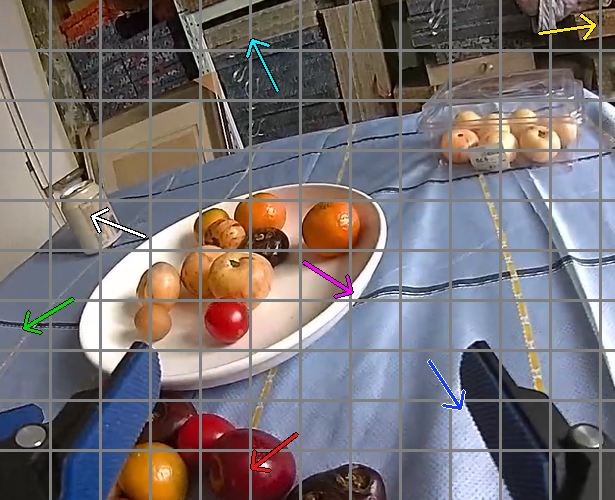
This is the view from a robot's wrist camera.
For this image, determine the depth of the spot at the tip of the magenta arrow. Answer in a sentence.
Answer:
It's 24.9 cm away.
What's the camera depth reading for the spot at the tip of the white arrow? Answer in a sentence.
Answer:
The spot at the tip of the white arrow sits about 51.4 cm away.
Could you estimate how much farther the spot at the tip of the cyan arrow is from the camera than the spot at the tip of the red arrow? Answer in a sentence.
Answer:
Depth difference is 113.3 cm.
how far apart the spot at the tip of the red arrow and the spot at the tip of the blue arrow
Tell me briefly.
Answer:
Roughly 10.5 cm in a straight line.
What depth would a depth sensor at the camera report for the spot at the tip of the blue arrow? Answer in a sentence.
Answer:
The spot at the tip of the blue arrow sits about 19.9 cm away.
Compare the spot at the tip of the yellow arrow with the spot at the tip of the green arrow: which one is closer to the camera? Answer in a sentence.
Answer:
The spot at the tip of the green arrow is closer.
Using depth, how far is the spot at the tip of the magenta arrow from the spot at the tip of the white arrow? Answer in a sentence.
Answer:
It comes to 41.0 cm.
